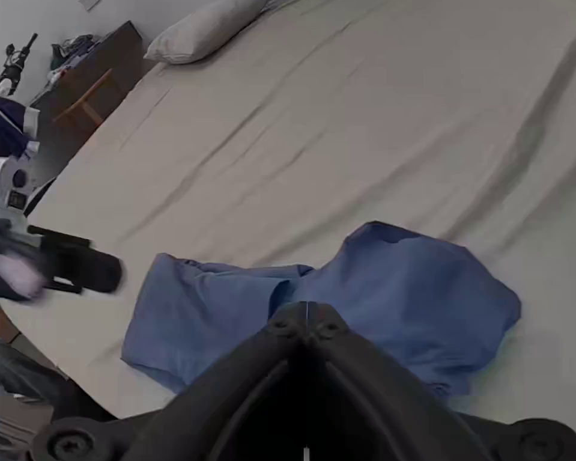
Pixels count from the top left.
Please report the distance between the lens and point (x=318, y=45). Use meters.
approx. 0.712 meters
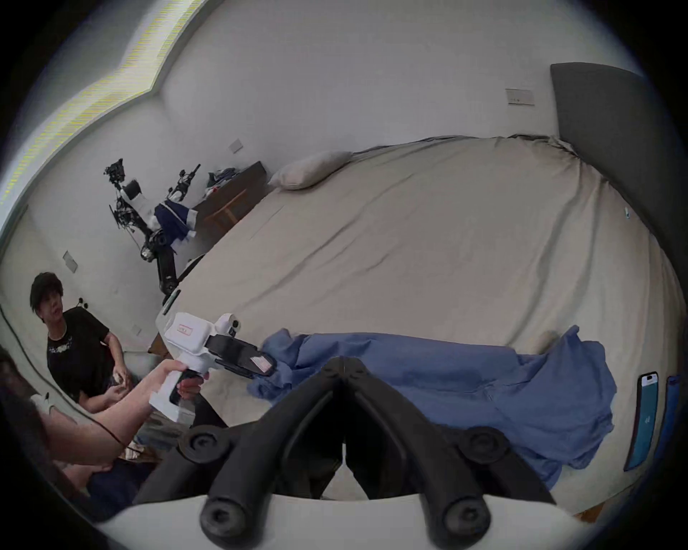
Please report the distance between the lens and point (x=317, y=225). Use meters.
approx. 0.655 meters
